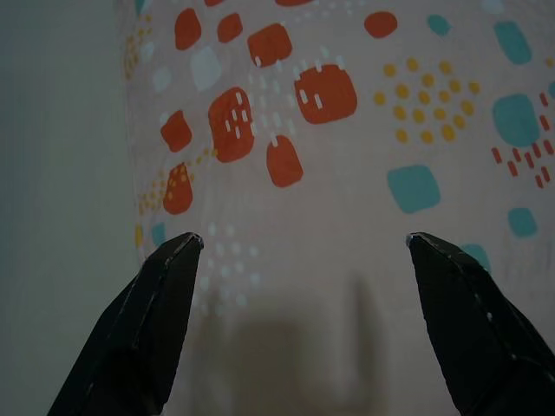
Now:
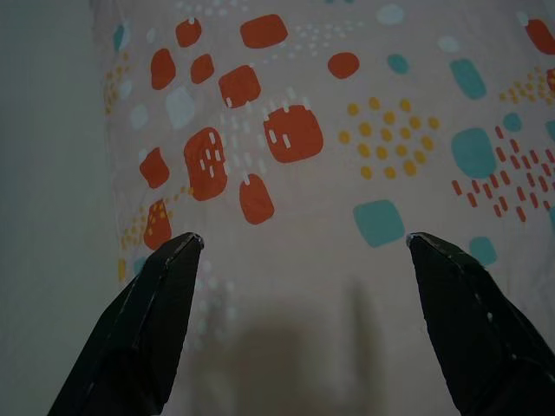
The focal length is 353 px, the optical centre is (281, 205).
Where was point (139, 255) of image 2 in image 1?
[157, 220]
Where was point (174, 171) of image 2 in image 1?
[197, 133]
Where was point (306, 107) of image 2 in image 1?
[340, 66]
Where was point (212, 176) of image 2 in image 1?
[238, 137]
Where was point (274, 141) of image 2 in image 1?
[305, 101]
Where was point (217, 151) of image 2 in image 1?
[244, 111]
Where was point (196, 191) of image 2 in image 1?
[220, 152]
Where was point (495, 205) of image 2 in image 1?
[537, 176]
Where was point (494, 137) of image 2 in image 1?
[538, 104]
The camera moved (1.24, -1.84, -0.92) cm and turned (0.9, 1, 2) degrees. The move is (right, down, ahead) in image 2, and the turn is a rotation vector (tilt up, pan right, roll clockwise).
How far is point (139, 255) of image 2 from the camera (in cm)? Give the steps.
In image 1: (157, 220)
Lens distortion: small
With the camera's turn undone = (157, 220) rotated by (-0.9, -1, -2) degrees = (151, 230)
Parallax in y = 230 - 255 = -25 px
Pixels from centre = 230 - 205 = 25 px
Depth = (focal length * move down - pixels from centre * move ahead) / parallax = (353 * (-1.84) - 25 * (-0.92)) / (-25) = (-649.52 - (-23)) / (-25) = -626.52 / (-25) = 25.1 cm
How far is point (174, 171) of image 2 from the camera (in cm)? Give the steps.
In image 1: (197, 133)
Lens distortion: small
With the camera's turn undone = (197, 133) rotated by (-0.9, -1, -2) degrees = (188, 142)
Parallax in y = 142 - 171 = -29 px
Pixels from centre = 142 - 205 = -63 px
Depth = (focal length * move down - pixels from centre * move ahead) / parallax = (353 * (-1.84) - (-63) * (-0.92)) / (-29) = (-649.52 - 57.96) / (-29) = -707.48 / (-29) = 24.4 cm
